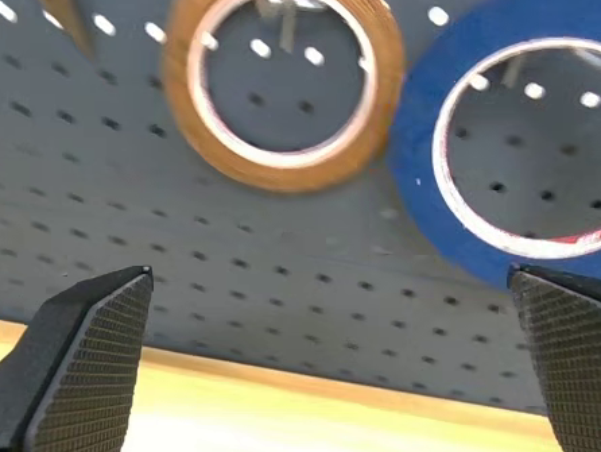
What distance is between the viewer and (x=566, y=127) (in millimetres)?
213

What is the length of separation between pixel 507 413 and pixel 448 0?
0.785ft

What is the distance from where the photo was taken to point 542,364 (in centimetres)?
9.7

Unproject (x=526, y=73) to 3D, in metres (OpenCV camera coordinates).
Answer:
(0.085, -0.057, 0.205)

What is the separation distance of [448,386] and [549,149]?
0.163m

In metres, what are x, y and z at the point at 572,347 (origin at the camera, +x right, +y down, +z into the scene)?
(0.043, 0.019, 0.086)

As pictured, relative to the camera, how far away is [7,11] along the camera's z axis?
0.217m

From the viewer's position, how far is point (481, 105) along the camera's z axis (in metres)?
0.213

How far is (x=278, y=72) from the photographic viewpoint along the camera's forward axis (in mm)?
217

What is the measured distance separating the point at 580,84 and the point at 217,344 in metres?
0.230

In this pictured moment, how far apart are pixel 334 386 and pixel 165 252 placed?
129 mm

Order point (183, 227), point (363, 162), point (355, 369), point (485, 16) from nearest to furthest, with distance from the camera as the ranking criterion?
point (485, 16) < point (363, 162) < point (183, 227) < point (355, 369)

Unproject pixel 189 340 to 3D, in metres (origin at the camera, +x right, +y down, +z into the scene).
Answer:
(-0.067, 0.069, 0.320)

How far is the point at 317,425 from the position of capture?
297 millimetres

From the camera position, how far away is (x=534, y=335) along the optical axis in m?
0.100

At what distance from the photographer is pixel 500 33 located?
196 millimetres

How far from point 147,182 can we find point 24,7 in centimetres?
9.1

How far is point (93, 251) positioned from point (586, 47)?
247mm

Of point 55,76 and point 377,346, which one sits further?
point 377,346

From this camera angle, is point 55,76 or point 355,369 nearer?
point 55,76

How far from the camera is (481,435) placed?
305 mm

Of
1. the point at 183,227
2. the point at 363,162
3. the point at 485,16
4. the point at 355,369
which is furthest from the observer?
the point at 355,369

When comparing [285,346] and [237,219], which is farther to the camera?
[285,346]
